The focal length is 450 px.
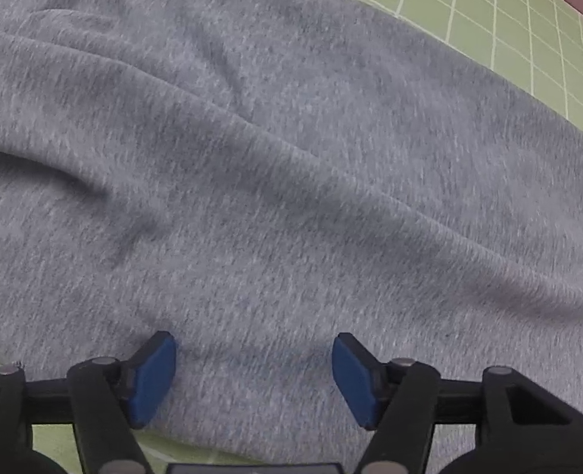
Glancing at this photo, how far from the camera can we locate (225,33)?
197mm

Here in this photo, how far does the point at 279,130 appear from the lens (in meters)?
0.19

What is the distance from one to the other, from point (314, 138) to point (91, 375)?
13.9cm

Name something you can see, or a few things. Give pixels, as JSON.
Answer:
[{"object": "gray sweatpants", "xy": [230, 114]}]

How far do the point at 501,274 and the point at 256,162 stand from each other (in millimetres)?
117

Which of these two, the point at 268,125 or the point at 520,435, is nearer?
the point at 520,435

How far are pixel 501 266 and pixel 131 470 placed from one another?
0.566 feet

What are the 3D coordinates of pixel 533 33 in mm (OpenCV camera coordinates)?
(211, -173, 312)

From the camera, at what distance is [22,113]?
133mm

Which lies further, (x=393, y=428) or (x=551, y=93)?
(x=551, y=93)

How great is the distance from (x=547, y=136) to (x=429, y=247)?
0.461 feet

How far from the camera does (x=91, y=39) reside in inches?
6.12

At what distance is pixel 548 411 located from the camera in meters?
0.08

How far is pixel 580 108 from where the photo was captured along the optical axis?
29.6 centimetres

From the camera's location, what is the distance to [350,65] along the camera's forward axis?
0.22 meters

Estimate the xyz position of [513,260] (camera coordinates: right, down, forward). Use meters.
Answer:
(0.111, 0.012, 0.202)

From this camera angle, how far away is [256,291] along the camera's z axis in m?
0.17

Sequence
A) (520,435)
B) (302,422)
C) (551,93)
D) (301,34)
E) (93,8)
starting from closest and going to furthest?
(520,435) < (302,422) < (93,8) < (301,34) < (551,93)
